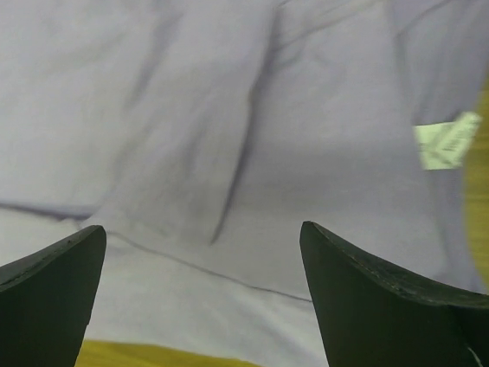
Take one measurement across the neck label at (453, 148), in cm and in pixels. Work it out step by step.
Real size ~ 2.6 cm
Endpoints: (446, 122), (458, 167)
Size in the image = sqrt((458 - 446)**2 + (167 - 122)**2) = 47 px
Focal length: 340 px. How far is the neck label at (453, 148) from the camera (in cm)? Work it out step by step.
Distance = focal length * real size / size in the image = 340 * 2.6 / 47 = 18.8 cm
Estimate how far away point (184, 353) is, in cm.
24.9
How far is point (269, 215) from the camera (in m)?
0.21
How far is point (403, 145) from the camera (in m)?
0.19
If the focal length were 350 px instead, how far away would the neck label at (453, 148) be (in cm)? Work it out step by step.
Distance = focal length * real size / size in the image = 350 * 2.6 / 47 = 19.4 cm
